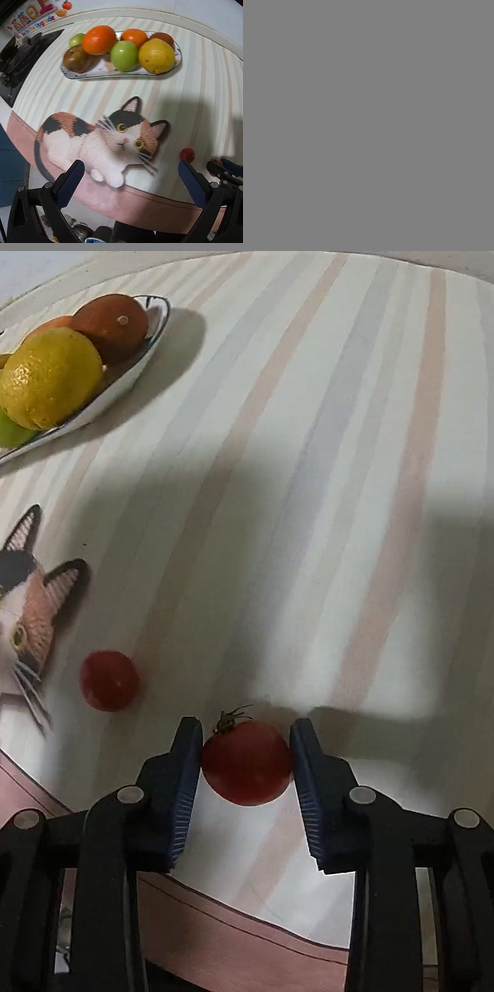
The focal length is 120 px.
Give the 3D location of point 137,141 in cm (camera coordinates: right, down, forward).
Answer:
(2.7, 3.3, 18.5)

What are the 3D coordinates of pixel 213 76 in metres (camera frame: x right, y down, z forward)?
(0.214, -0.112, 0.191)

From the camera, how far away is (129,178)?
171 mm

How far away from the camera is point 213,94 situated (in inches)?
7.13

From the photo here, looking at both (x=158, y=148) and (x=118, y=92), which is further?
(x=118, y=92)

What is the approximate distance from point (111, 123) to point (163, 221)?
210mm

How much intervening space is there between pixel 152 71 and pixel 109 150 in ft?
0.49

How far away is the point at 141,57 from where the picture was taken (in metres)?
0.16

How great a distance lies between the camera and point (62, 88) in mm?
241

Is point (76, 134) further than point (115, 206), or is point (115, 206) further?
point (76, 134)

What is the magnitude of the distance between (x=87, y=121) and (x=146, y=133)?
107 millimetres

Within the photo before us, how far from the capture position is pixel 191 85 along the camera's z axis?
194mm

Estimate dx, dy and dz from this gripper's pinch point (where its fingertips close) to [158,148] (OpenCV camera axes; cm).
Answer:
(5.0, 0.2, 4.8)

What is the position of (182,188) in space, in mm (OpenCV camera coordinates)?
(102, 114, 151)

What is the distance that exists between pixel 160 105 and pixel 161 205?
17.9 cm

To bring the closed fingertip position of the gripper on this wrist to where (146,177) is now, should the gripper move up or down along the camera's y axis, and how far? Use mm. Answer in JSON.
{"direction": "down", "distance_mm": 50}

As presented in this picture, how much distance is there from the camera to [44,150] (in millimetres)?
210

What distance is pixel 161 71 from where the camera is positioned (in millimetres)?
164

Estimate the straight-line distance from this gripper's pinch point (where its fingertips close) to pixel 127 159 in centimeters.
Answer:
5.5

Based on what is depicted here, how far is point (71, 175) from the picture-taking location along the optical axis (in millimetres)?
81

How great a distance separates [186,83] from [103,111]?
0.17 m

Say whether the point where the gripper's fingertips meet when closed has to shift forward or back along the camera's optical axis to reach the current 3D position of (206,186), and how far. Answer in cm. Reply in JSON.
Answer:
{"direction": "back", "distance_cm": 7.4}

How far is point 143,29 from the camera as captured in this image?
0.26m

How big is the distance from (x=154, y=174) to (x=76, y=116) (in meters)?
0.18

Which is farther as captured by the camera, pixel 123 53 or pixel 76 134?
pixel 76 134
